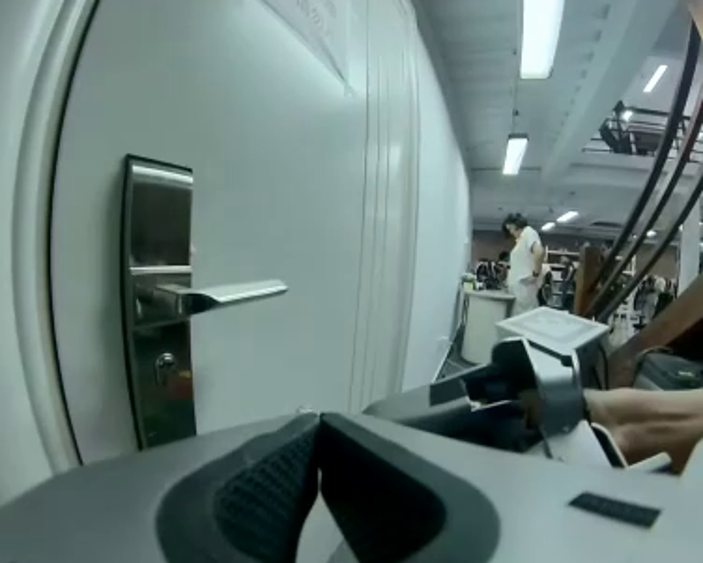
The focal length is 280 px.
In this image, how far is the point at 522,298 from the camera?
2.584 m

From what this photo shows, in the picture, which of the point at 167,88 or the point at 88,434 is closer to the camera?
the point at 88,434

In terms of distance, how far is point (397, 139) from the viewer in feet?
2.642

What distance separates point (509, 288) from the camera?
8.844ft

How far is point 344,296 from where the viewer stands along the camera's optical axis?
0.595 m

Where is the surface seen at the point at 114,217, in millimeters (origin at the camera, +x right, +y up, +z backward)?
(-200, 55, -188)

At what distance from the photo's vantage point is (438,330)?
2.026 metres

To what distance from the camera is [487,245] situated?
3.813 meters

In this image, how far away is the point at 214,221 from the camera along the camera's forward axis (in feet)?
0.938

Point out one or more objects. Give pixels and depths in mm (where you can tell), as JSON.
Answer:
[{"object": "person", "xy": [528, 259], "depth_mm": 2528}, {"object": "plate", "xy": [159, 298]}]

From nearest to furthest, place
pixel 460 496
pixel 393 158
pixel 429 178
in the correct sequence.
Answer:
1. pixel 460 496
2. pixel 393 158
3. pixel 429 178

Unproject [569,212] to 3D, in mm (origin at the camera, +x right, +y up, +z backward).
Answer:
(3173, 982, -3579)

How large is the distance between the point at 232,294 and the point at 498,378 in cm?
22.3

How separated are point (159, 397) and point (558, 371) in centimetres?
32.9

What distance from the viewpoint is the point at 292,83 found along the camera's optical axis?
0.372m

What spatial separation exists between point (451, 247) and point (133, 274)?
7.342 feet

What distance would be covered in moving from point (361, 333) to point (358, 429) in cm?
60.7

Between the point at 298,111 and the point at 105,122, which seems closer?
the point at 105,122
